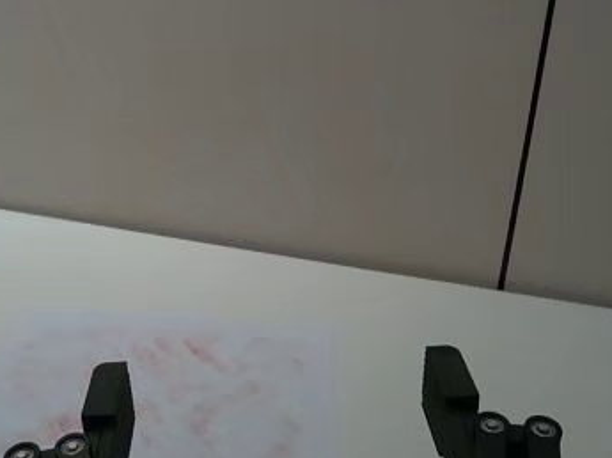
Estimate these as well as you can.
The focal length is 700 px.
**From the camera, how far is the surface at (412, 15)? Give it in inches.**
The camera is 17.8 in from the surface at (412, 15).

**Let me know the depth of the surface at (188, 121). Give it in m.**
I'd estimate 0.521 m.

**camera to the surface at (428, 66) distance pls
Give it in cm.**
That's 46.5 cm.

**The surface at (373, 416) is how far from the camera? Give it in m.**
Roughly 0.399 m.

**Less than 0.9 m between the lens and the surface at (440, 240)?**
Yes.

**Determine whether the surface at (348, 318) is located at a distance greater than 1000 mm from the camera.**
No.

